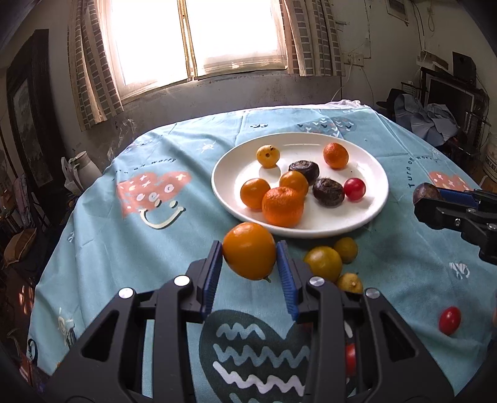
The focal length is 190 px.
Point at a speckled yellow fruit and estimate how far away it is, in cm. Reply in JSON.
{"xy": [267, 155], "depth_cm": 30.3}
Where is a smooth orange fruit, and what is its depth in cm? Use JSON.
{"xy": [249, 250], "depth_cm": 11.0}
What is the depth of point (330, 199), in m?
0.220
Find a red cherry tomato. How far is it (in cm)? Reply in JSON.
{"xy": [354, 189], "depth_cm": 21.8}
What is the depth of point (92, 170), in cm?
70.1
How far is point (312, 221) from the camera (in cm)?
21.4
